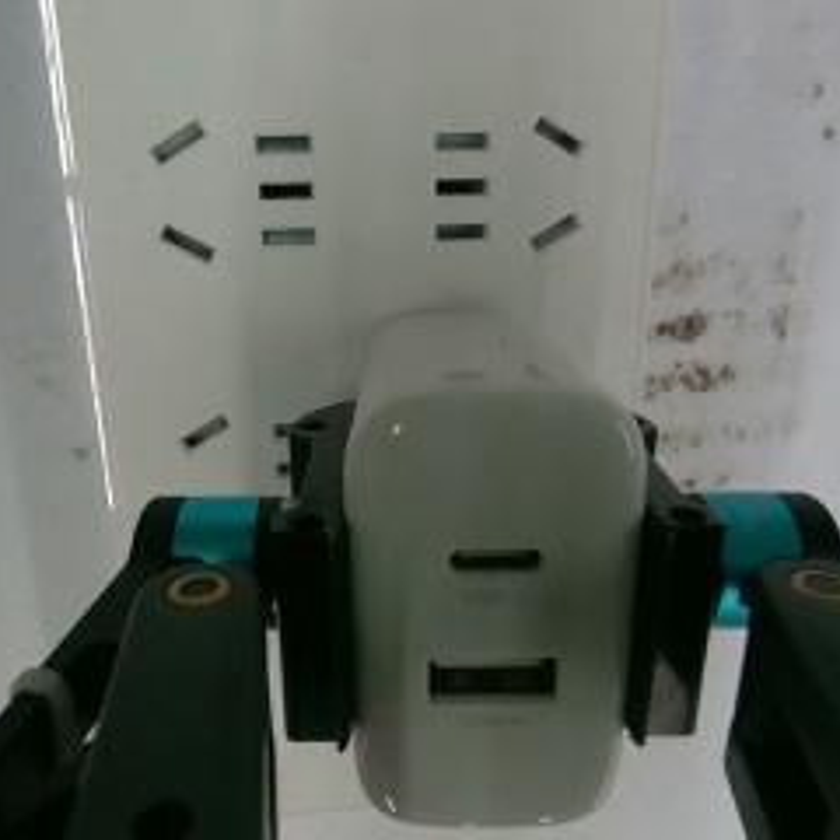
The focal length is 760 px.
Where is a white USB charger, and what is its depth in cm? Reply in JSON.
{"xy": [498, 593], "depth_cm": 7.7}
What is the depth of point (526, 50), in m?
0.106
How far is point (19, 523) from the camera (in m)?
0.148
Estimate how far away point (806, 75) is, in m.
0.139
